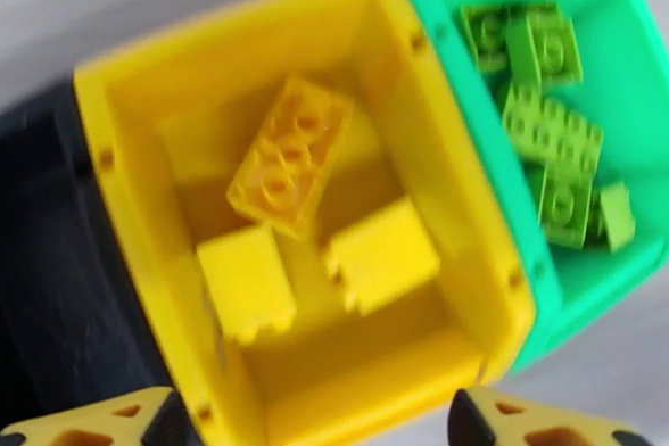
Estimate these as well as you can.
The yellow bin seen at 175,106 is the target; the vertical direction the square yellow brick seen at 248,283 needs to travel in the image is up.
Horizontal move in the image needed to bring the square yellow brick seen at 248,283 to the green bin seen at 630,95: right.
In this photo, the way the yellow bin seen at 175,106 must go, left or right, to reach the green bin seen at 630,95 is right.
